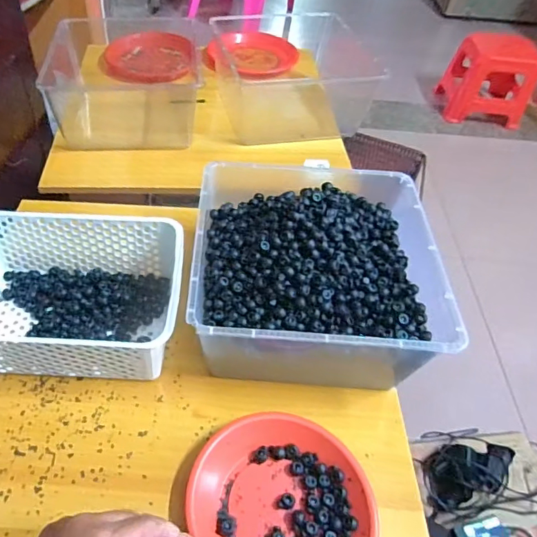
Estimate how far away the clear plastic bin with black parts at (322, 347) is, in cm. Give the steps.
Endpoints: (187, 314), (461, 315)
Physical size ≈ 37.7 cm
Size in pixels = √((461 − 187)² + (315 − 314)²) = 274 px
Focal length ≈ 460 px
Distance = focal length × physical size ÷ size in pixels = 460 × 37.7 ÷ 274 = 63.3 cm
